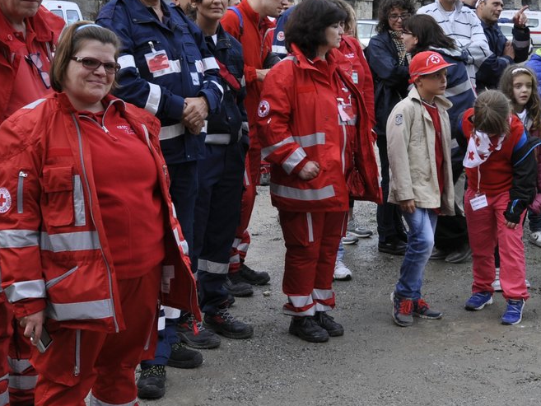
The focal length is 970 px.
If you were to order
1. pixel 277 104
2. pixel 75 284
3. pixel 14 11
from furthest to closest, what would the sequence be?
pixel 277 104
pixel 14 11
pixel 75 284

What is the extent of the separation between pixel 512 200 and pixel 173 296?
107 inches

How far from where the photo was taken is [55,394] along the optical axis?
11.1ft

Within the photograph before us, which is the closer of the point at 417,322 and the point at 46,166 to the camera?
the point at 46,166

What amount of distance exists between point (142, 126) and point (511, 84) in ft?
10.7

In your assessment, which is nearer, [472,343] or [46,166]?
[46,166]

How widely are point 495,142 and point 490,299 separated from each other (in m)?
1.02

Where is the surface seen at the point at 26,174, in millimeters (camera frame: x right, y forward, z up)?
(-810, 3274, 97)

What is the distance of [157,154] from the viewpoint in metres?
3.57

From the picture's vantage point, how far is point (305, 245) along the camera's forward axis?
17.5ft

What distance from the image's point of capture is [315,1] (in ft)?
17.1

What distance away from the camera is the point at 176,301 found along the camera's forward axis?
365cm

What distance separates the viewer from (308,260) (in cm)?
534

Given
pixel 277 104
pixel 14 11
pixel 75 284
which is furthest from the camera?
pixel 277 104

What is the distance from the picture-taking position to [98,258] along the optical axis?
3293 mm

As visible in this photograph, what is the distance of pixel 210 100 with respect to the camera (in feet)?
16.3

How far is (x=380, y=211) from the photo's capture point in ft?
25.1

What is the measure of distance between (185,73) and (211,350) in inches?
59.8

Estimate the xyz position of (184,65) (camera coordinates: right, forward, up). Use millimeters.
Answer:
(-429, 4883, 694)

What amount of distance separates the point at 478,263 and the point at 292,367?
1614 mm

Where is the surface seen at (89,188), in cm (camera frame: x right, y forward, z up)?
(-61, 329, 5)

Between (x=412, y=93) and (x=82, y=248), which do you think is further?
(x=412, y=93)

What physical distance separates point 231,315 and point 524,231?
335 centimetres
